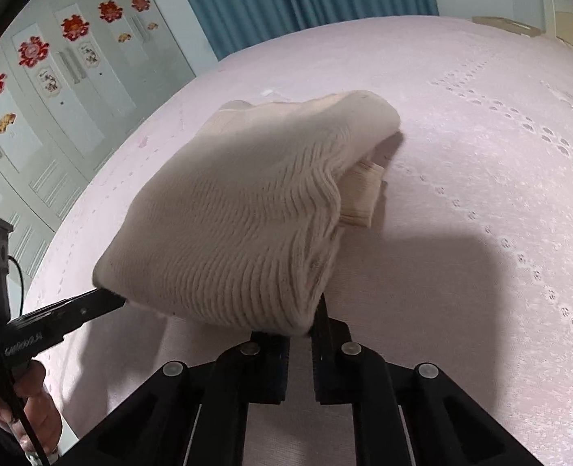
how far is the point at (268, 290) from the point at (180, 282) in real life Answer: 4.5 centimetres
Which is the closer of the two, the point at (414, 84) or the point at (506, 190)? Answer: the point at (506, 190)
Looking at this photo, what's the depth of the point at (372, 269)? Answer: 14.0 centimetres
